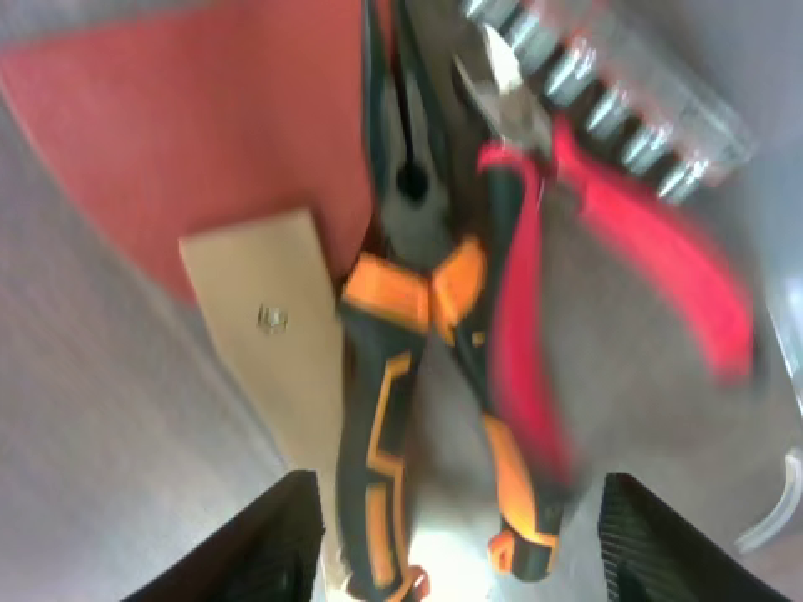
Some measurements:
Viewing the camera frame through a mirror by mistake, on which side of the gripper would the tan card @ <283, 318> seem to be, right or left?
right
Would the red card @ <174, 151> be in the half of this photo touching the neighbouring image if the neighbour went on the left?
yes
